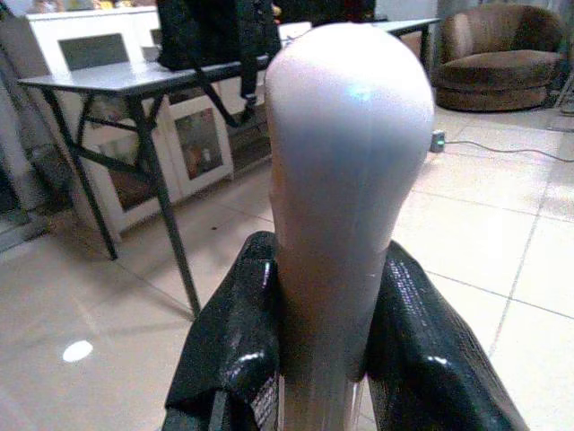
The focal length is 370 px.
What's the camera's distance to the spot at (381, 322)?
2.6 inches

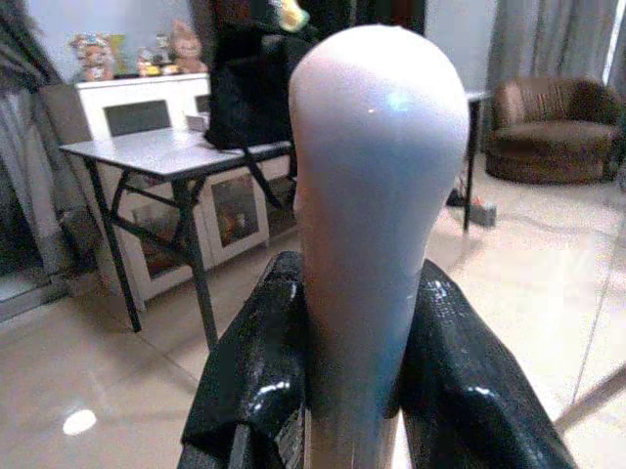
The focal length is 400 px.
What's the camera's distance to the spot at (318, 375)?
2.9 inches

